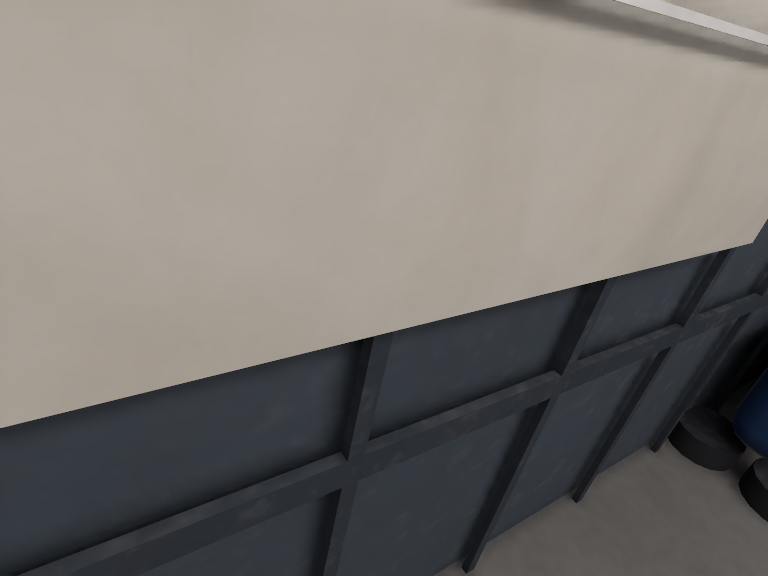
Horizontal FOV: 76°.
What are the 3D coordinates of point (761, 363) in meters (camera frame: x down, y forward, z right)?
(0.366, 2.381, 1.832)

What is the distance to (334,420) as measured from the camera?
28.21 inches

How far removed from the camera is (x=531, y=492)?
4.701 feet

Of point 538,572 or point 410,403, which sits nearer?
point 410,403

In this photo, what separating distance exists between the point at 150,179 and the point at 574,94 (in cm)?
41.8

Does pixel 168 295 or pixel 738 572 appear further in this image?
pixel 738 572

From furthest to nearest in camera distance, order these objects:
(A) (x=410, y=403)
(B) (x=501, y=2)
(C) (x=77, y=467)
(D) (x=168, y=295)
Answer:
1. (A) (x=410, y=403)
2. (C) (x=77, y=467)
3. (B) (x=501, y=2)
4. (D) (x=168, y=295)

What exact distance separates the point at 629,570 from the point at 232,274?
63.30 inches

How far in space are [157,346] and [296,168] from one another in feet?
0.59

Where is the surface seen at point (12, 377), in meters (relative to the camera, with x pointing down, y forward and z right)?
(0.063, 0.344, -0.261)

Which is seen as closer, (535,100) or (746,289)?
(535,100)

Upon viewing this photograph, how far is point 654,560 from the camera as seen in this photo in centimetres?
150.5

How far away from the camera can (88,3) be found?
261 mm

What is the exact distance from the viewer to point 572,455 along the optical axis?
146.3cm

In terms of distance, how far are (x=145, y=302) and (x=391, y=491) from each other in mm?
709

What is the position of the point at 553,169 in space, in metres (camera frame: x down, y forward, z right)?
(-0.134, 0.556, 0.192)

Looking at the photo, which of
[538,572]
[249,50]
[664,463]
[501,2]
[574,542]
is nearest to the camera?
[249,50]

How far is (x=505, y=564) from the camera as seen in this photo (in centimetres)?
140.6

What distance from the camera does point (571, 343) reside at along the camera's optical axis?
96.0 centimetres

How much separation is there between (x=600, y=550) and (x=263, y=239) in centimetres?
158.2

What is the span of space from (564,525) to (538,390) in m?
0.85

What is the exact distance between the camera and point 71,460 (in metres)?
0.50

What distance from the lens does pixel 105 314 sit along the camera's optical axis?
0.36 m
